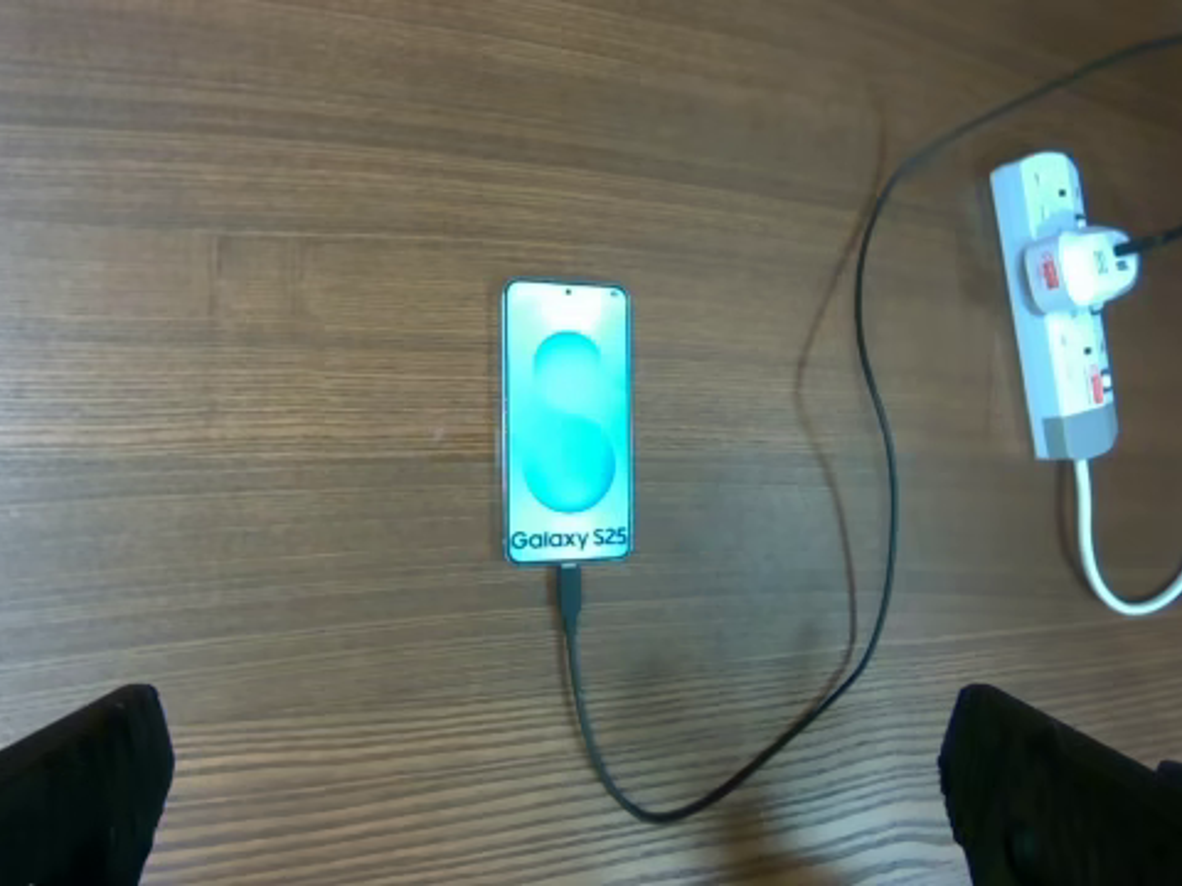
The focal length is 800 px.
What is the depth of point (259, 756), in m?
0.366
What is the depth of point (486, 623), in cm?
40.6
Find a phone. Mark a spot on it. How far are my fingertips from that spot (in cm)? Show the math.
Where the fingertips would meet: pixel (555, 726), depth ≈ 9.5 cm
Phone: pixel (565, 318), depth ≈ 41.9 cm
Forward = object depth − fingertip depth = 41.9 − 9.5 = 32.4 cm
Right of the fingertips ≈ 0.2 cm
Down from the fingertips ≈ -10.0 cm
Total distance = √(forward² + right² + down²) = √(32.4² + 0.2² + (-10.0)²) = 33.9 cm
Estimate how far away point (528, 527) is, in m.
0.409
